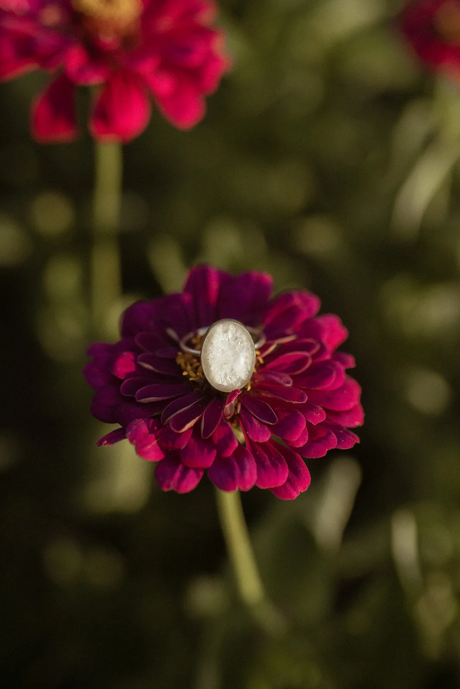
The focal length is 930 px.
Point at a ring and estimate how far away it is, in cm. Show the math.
Pixel: (226, 353)
Edge pixels: (205, 327), (248, 382)
Span in the image = √((248 − 205)² + (382 − 327)²) = 70 px
Real span ≈ 1.4 cm
Distance = focal length × real span / span in the image = 930 × 1.4 / 70 = 18.6 cm
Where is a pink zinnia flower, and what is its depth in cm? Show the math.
Pixel: (214, 419)
Edge pixels: (84, 373), (359, 396)
Span in the image = √((359 − 84)² + (396 − 373)²) = 276 px
Real span ≈ 6.1 cm
Distance = focal length × real span / span in the image = 930 × 6.1 / 276 = 20.6 cm
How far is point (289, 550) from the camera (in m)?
0.293
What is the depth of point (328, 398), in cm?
20.7
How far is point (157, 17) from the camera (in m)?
0.280
